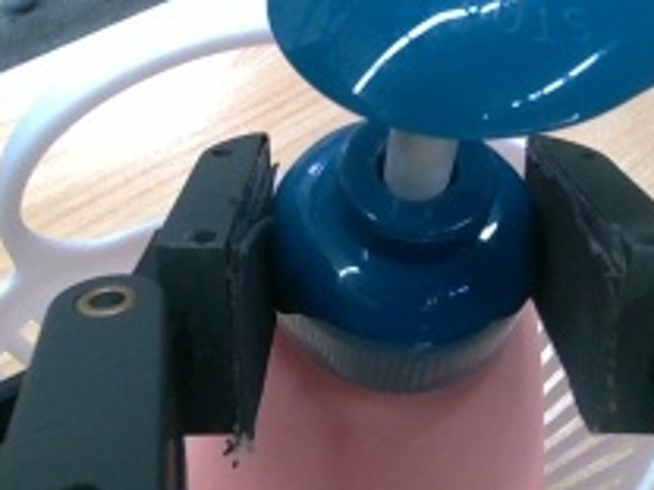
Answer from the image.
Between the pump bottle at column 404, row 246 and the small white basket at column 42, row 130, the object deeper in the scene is the small white basket.
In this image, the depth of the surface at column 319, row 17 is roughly 0.062 metres.
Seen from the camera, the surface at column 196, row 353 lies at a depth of 0.080 metres.
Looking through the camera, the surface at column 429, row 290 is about 0.081 metres away.
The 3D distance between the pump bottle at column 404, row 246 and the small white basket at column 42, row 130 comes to 0.069 metres.
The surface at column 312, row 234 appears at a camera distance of 0.086 metres.
